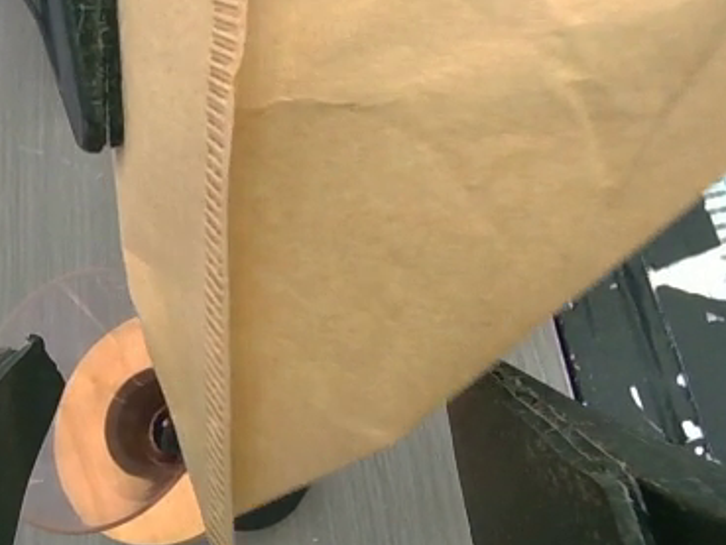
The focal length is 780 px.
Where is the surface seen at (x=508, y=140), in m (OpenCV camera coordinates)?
(0.016, -0.015, 0.090)

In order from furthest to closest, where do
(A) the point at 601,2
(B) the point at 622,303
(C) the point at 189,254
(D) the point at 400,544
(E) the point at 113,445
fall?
(B) the point at 622,303 → (D) the point at 400,544 → (E) the point at 113,445 → (C) the point at 189,254 → (A) the point at 601,2

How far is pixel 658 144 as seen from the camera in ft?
0.302

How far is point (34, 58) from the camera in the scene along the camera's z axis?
2.279 ft

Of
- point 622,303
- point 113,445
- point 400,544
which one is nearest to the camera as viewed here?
point 113,445

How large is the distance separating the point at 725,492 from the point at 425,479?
41.7 centimetres

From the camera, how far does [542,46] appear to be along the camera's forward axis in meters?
0.085

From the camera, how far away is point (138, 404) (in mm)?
393

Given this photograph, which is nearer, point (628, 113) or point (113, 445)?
point (628, 113)

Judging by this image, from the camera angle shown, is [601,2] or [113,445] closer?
[601,2]

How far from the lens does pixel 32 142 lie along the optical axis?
65.6 cm

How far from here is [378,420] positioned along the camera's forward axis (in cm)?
11.2

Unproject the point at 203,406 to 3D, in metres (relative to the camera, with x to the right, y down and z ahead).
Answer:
(-0.024, 0.020, 0.116)

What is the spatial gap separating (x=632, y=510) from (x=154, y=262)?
0.250 feet

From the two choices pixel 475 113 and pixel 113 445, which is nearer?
pixel 475 113

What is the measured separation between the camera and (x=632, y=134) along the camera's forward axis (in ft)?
0.297

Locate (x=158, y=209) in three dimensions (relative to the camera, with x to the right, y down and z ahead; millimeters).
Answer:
(-31, -10, 114)

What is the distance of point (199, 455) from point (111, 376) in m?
0.293

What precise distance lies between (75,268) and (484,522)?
20.89 inches

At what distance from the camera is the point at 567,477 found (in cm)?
9.8

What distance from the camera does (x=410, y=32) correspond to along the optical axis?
0.086m

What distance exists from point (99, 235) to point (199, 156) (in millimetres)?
540
